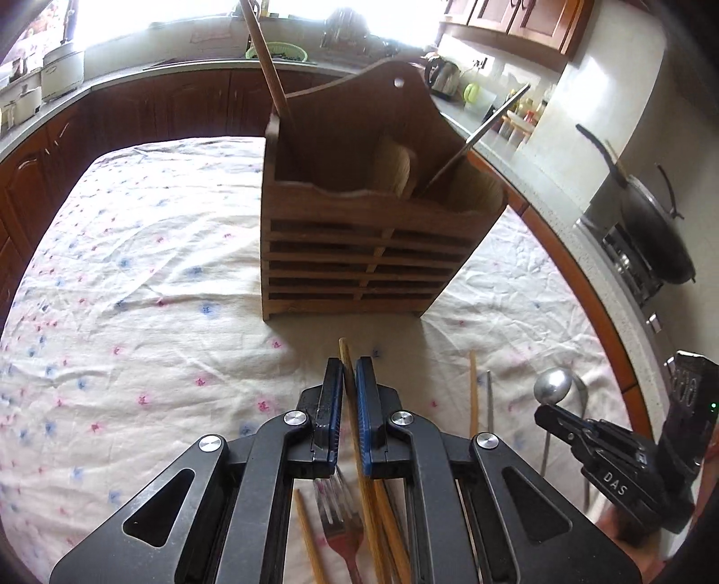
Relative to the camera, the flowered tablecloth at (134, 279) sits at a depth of 19 centimeters.
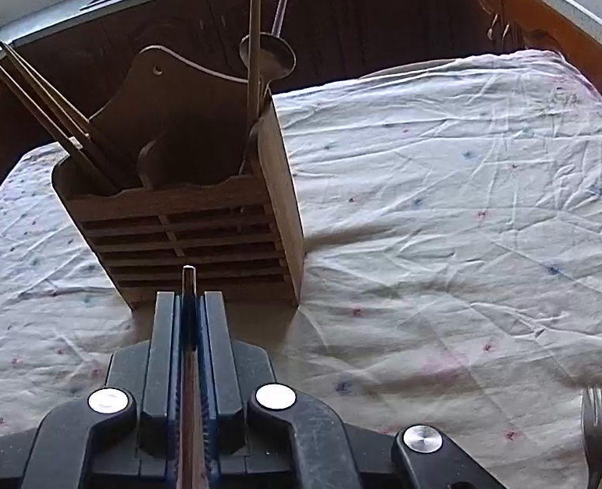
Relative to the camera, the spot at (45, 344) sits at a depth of 35 centimeters.
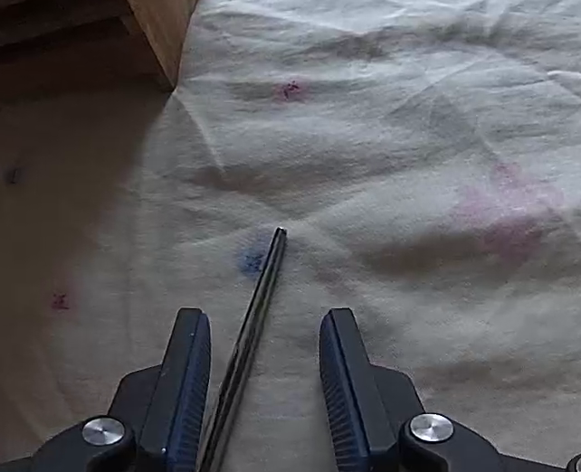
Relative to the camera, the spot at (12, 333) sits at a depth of 15 centimeters.
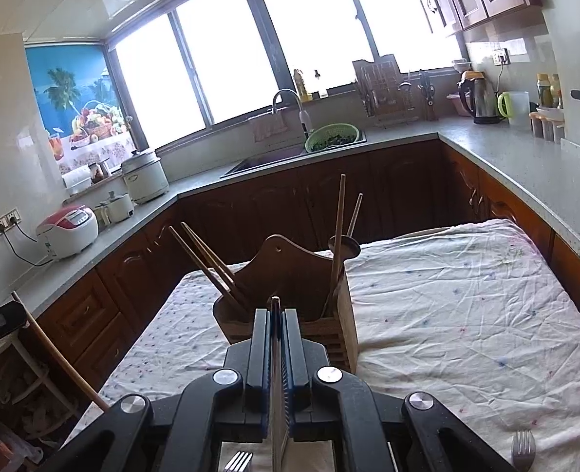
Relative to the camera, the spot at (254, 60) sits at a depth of 190 centimeters.
